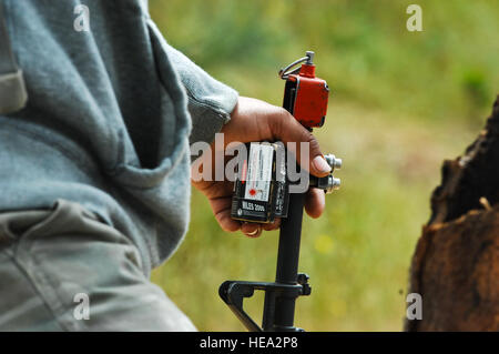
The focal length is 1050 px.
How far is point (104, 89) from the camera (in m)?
0.77
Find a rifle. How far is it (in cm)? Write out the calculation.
Location: (281, 206)
Edge pixels: (261, 331), (307, 51)
Apparent span = √((307 - 261)² + (331 - 51)²) = 284 px
True span ≈ 25.8 cm
Distance = focal length · true span / apparent span = 1050 · 25.8 / 284 = 95.4 cm
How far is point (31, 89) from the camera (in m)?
0.74
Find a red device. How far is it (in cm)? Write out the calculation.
Location: (305, 92)
Edge pixels: (297, 60), (313, 127)
Apparent span = √((313 - 297)² + (127 - 60)²) = 69 px
True span ≈ 6.3 cm
Distance = focal length · true span / apparent span = 1050 · 6.3 / 69 = 95.9 cm
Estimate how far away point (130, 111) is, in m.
0.81
